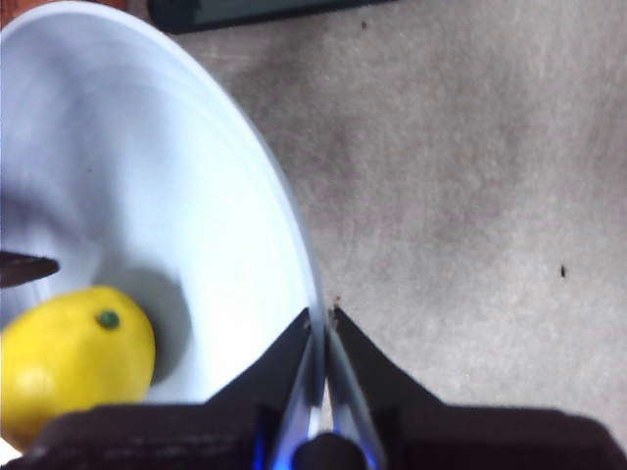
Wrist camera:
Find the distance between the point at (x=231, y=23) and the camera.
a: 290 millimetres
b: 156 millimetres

a

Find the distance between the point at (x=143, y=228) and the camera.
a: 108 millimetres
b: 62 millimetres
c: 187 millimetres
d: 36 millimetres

c

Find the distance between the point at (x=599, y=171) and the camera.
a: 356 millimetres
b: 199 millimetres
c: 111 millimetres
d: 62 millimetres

b

